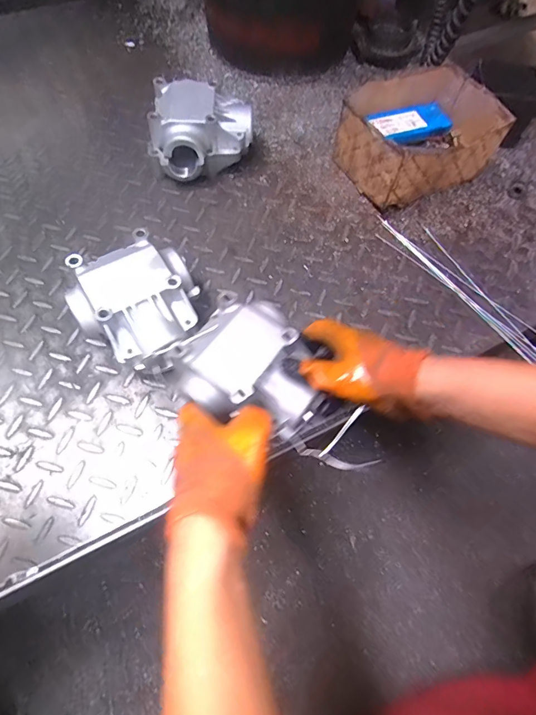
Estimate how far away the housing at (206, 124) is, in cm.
62.1
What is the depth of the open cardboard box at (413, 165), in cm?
61.9
